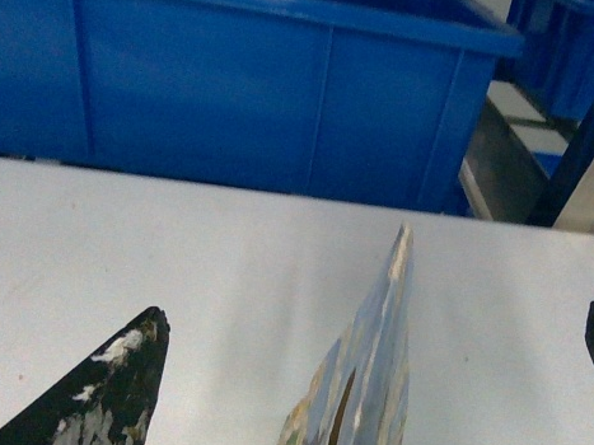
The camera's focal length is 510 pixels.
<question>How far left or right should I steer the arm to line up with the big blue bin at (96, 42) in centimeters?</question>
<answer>left: 19.1</answer>
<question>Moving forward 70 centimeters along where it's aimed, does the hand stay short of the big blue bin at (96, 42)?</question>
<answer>No.</answer>
